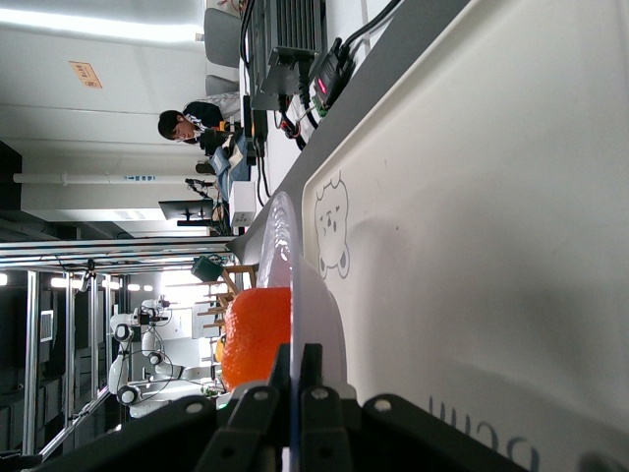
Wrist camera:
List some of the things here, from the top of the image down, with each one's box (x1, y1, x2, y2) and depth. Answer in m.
- black power supply: [314, 37, 355, 110], 0.365 m
- black cable connector: [298, 61, 318, 129], 0.447 m
- black power supply: [253, 109, 268, 157], 0.885 m
- white box: [229, 181, 257, 227], 1.112 m
- dark green box: [191, 256, 223, 282], 1.102 m
- orange fruit: [221, 287, 291, 390], 0.201 m

